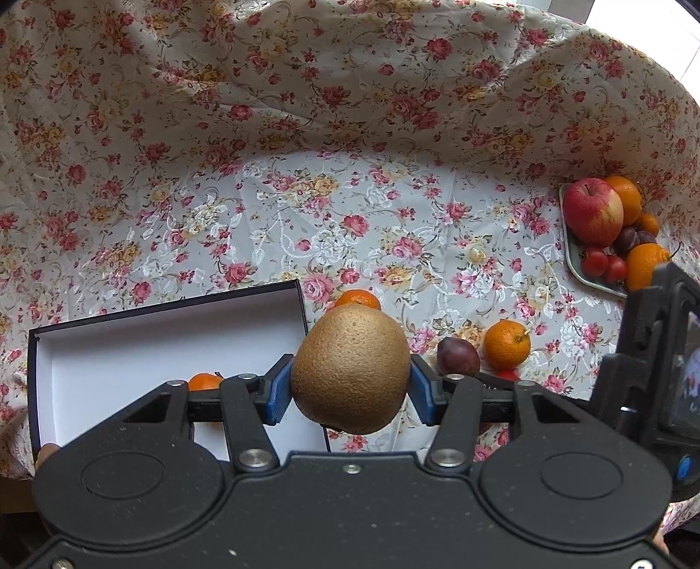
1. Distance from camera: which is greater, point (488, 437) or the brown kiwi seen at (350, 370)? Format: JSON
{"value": "point (488, 437)"}
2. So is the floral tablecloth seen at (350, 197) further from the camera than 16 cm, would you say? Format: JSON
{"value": true}
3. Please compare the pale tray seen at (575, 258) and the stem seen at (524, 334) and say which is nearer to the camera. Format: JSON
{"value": "stem"}
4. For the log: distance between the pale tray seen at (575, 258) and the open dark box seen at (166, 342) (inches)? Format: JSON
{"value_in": 17.3}
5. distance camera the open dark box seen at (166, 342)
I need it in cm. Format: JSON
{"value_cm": 26.9}
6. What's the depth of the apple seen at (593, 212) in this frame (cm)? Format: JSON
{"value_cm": 26.9}
